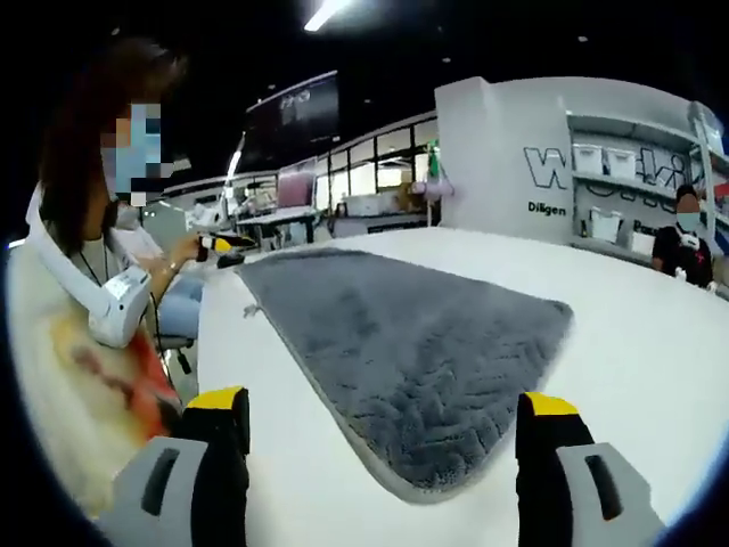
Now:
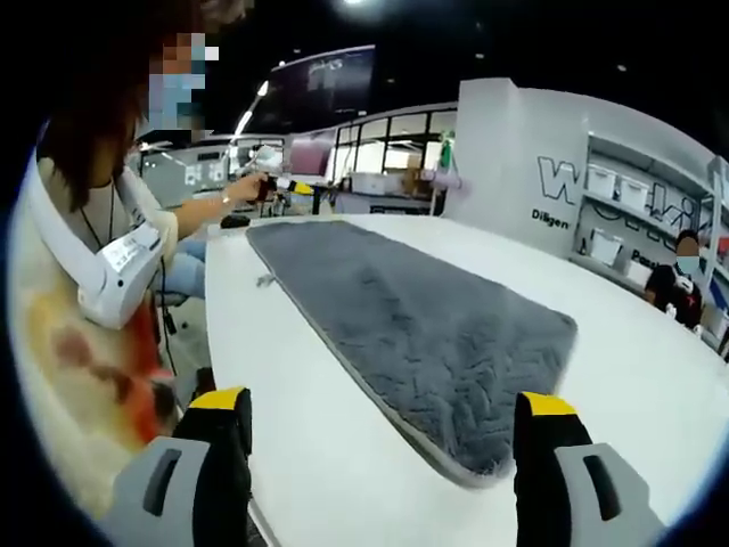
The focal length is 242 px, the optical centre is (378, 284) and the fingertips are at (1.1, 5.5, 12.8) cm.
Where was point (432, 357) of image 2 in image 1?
[391, 363]
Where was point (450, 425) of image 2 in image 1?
[394, 432]
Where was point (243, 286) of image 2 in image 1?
[232, 318]
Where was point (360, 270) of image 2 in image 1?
[339, 289]
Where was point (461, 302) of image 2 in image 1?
[437, 305]
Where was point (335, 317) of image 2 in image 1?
[307, 335]
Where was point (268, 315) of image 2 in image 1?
[252, 340]
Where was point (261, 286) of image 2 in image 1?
[247, 316]
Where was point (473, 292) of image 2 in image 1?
[452, 293]
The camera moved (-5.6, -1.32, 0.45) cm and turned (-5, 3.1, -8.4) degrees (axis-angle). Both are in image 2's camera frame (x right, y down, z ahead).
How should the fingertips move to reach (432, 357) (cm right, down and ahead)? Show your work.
In image 1: (391, 363)
Lens distortion: small
With the camera's turn undone = (391, 363) rotated by (5, -3.1, 8.4) degrees = (368, 340)
Parallax in x = 368 - 432 = -64 px
Pixels from centre = 368 - 378 = -10 px
Depth = (focal length * move right - pixels from centre * move ahead) / parallax = (242 * (-5.6) - (-10) * 0.45) / (-64) = (-1355.2 - (-4.5)) / (-64) = -1350.7 / (-64) = 21.1 cm
Right of the camera: about 5.0 cm
Down from the camera: about 6.7 cm
Offset = (right, down, depth) - fingertips = (5.0, 6.7, 21.1) - (1.1, 5.5, 12.8) = (3.9, 1.2, 8.3) cm
Would closing now pinch that exact spot? no
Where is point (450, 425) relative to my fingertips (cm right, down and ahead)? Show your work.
In image 1: (394, 432)
Lens distortion: too large to triangulate
Depth: about 13.7 cm
Right of the camera: about 4.9 cm
Down from the camera: about 9.5 cm
Offset = (right, down, depth) - fingertips = (4.9, 9.5, 13.7) - (1.1, 5.5, 12.8) = (3.8, 4.0, 0.9) cm
Would closing now pinch that exact spot? no
